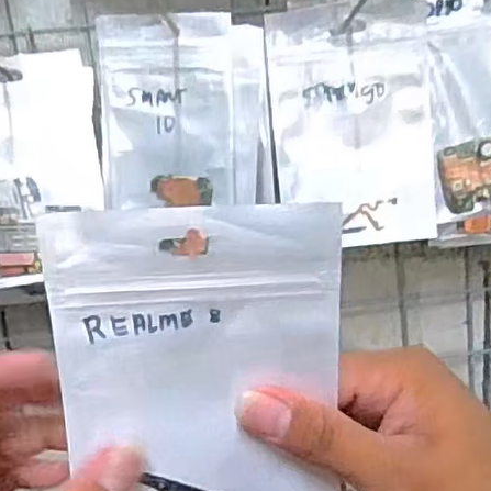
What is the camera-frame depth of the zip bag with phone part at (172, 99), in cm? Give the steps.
Opposite edges: (167, 14), (167, 206)
Actual size across the line of sight ≈ 12.2 cm
Size in pixels = 206 - 14 = 192 px
Focal length ≈ 670 px
Depth = focal length * actual size / size in pixels = 670 * 12.2 / 192 = 42.6 cm
